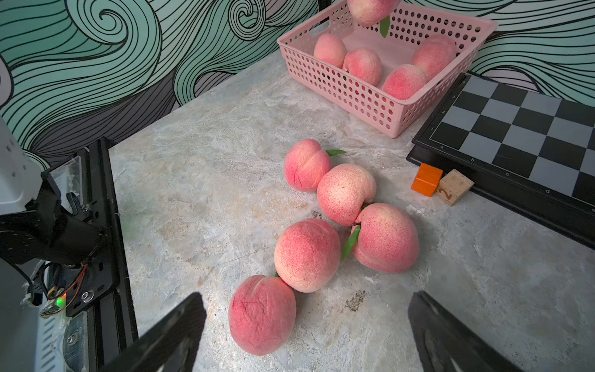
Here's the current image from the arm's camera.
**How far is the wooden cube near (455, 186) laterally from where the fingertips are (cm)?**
Just about 20.0 cm right.

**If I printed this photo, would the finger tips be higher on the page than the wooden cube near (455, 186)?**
No.

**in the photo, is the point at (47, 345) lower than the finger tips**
Yes.

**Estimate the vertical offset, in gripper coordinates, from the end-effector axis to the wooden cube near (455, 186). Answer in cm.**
You'd move 3.9 cm down.

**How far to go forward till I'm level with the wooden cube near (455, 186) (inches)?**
Looks like 7.3 in.

